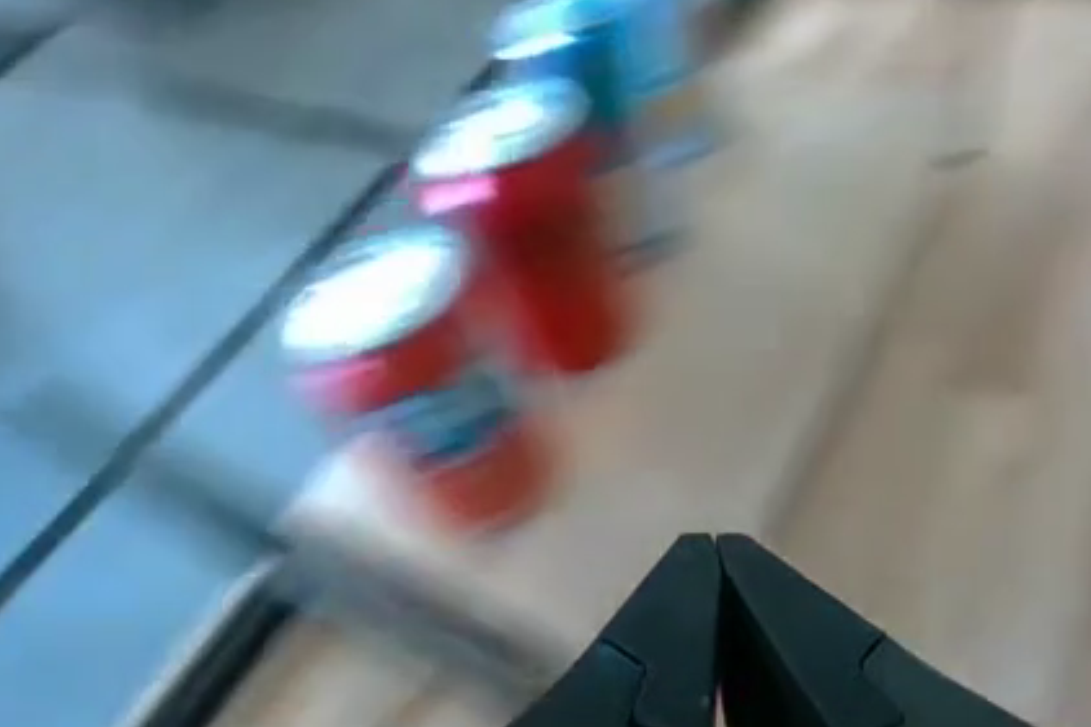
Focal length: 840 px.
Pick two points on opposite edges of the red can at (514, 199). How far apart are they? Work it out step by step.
Real size: about 11.9 cm
Endpoints: (496, 90), (543, 368)
Apparent size = sqrt((543 - 496)^2 + (368 - 90)^2) = 282 px
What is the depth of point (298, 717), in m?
0.375
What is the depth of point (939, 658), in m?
0.338
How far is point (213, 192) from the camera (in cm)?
219.8
